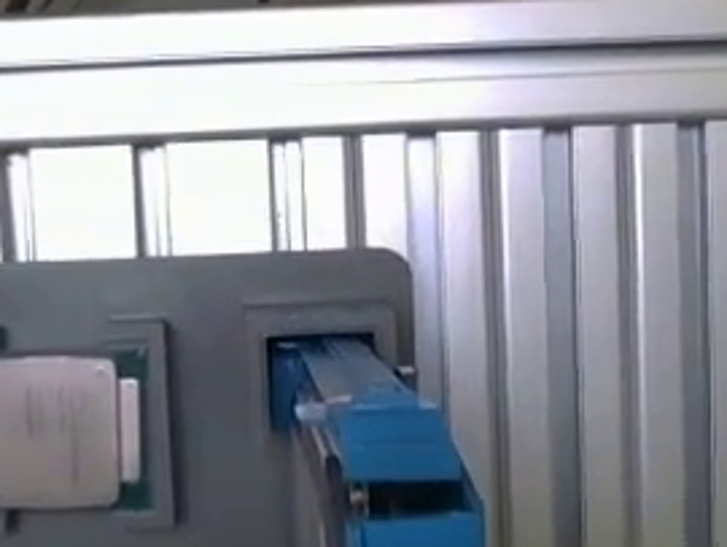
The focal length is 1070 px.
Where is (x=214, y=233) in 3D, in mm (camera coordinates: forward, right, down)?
(316, -44, -12)

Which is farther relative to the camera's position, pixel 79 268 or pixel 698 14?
pixel 698 14

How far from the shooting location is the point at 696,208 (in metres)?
0.334

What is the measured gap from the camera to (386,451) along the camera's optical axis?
17.7cm

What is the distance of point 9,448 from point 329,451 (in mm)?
140

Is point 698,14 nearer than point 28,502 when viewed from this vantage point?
No

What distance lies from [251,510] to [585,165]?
0.469 feet

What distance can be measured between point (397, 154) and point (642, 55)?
0.268ft

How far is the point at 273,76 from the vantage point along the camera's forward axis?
0.318 metres

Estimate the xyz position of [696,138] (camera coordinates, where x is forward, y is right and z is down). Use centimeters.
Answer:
(33.5, 10.2, -4.1)

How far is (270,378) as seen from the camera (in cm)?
29.9

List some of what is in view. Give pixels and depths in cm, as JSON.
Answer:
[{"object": "disk", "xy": [402, 542], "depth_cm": 15.9}, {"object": "processor chip", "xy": [57, 435], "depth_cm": 29.1}]

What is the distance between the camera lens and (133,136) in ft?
1.026

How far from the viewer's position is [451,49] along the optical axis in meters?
0.325

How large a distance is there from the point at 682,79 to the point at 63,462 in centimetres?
21.6

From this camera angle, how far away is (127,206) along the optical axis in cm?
31.3

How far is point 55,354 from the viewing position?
0.976 ft
